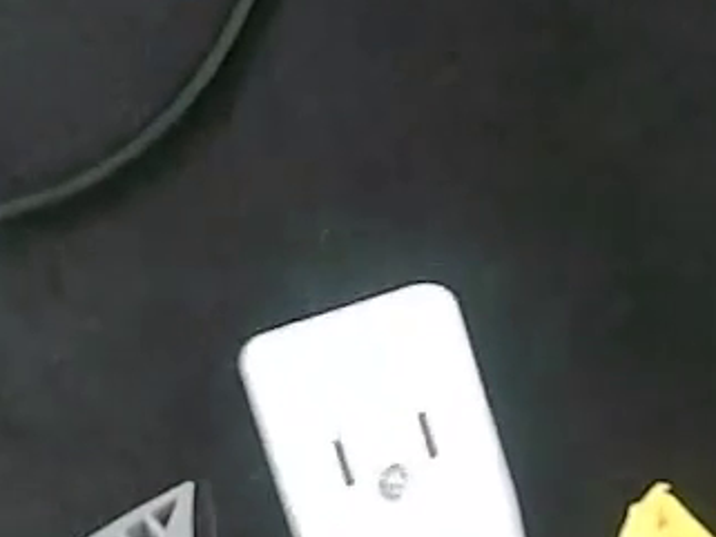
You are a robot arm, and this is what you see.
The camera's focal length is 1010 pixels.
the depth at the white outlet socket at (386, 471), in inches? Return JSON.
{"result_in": 5.2}
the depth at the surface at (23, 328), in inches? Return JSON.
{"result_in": 5.8}
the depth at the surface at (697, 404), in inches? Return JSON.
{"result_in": 6.2}
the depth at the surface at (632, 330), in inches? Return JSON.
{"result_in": 6.2}
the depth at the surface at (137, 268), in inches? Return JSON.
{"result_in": 5.9}
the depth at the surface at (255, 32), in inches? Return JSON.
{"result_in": 6.1}
